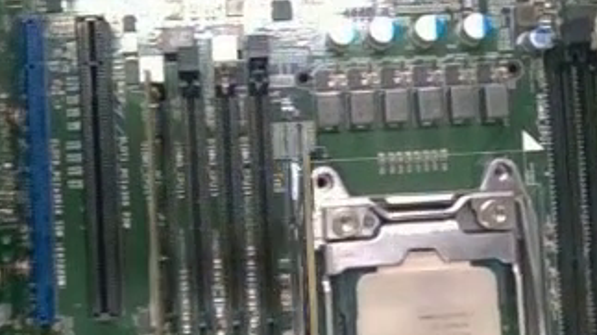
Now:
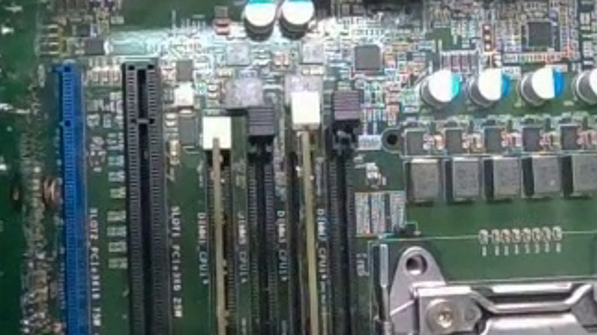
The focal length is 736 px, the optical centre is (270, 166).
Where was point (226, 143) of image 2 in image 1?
[158, 76]
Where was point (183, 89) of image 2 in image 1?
[128, 39]
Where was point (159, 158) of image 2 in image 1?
[108, 95]
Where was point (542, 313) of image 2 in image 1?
[428, 220]
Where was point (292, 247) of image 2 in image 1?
[221, 168]
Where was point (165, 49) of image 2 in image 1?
[113, 5]
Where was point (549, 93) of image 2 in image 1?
[432, 36]
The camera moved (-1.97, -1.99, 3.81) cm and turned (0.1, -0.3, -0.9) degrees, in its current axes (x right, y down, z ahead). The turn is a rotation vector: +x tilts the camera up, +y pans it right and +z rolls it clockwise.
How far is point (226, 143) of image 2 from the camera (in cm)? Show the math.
Same point in image 1: (158, 76)
Lens distortion: small
With the camera's turn undone = (158, 76) rotated by (-0.1, 0.3, 0.9) degrees = (163, 76)
Shift in y = 76 − 143 = -67 px
Pixels from centre = 76 − 166 = -90 px
Depth = (focal length × move down − pixels from centre × move ahead) ÷ shift = (736 × (-1.99) − (-90) × 3.81) ÷ (-67) = (-1464.64 − (-342.9)) ÷ (-67) = -1121.74 ÷ (-67) = 16.7 cm
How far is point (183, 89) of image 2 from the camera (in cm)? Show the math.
Same point in image 1: (128, 39)
Lens distortion: small
With the camera's turn undone = (128, 39) rotated by (-0.1, 0.3, 0.9) degrees = (134, 38)
Shift in y = 38 − 89 = -51 px
Pixels from centre = 38 − 166 = -128 px
Depth = (focal length × move down − pixels from centre × move ahead) ÷ shift = (736 × (-1.99) − (-128) × 3.81) ÷ (-51) = (-1464.64 − (-487.68)) ÷ (-51) = -976.96 ÷ (-51) = 19.2 cm
